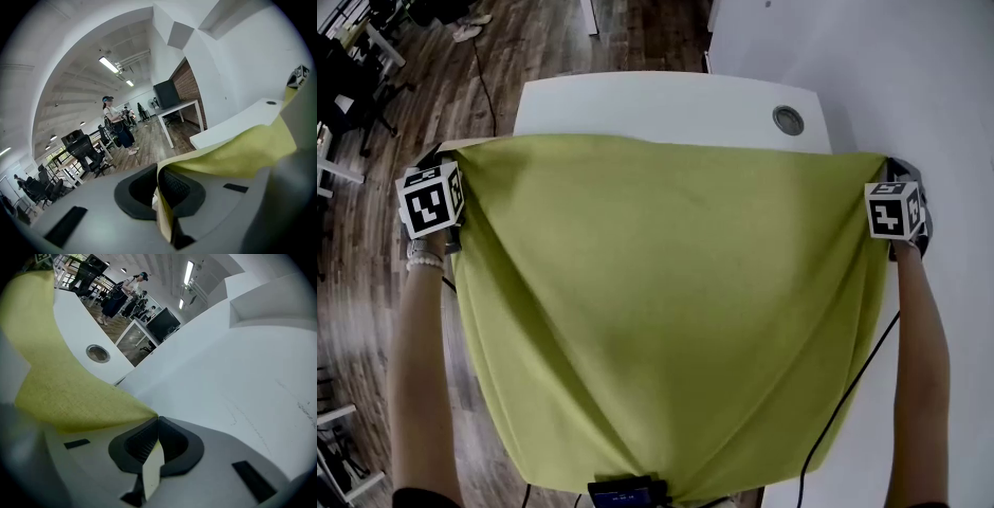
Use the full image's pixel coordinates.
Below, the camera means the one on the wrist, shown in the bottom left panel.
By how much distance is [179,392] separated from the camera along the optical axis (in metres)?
0.309

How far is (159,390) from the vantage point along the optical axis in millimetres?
462

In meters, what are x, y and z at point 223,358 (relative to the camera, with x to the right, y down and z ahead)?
(0.259, -0.090, 0.249)

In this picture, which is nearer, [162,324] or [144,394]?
[144,394]

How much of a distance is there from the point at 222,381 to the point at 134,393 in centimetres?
75.1

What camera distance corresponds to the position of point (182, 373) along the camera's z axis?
1.377ft

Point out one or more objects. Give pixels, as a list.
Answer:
- cloth [61, 389]

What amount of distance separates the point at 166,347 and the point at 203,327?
0.297 meters

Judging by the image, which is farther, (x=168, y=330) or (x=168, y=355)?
(x=168, y=330)

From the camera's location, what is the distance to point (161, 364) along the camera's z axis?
596 millimetres

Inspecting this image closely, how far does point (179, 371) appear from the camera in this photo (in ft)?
1.519

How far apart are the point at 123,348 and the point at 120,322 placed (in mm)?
1802

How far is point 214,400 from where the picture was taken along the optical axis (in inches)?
6.71

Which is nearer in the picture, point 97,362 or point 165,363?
point 97,362

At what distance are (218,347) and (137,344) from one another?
262.0 centimetres

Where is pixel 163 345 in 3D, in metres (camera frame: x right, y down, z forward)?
(0.037, -0.254, 0.533)

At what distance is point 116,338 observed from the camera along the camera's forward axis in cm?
173.4

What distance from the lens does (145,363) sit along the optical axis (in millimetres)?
623
